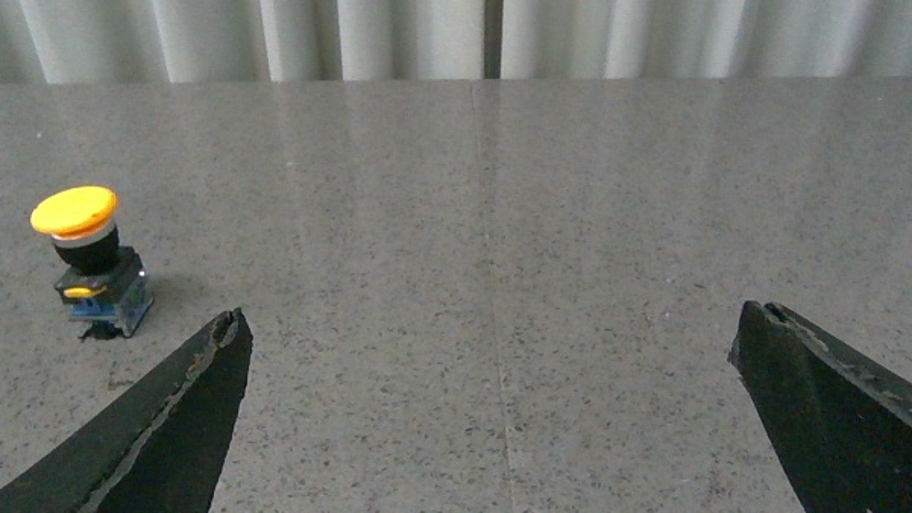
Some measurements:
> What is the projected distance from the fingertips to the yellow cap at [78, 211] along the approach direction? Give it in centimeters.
17.1cm
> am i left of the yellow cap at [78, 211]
no
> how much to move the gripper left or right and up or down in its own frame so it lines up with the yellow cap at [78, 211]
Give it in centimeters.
left: 17.9cm, down: 8.6cm
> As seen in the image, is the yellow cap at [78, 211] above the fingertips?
yes
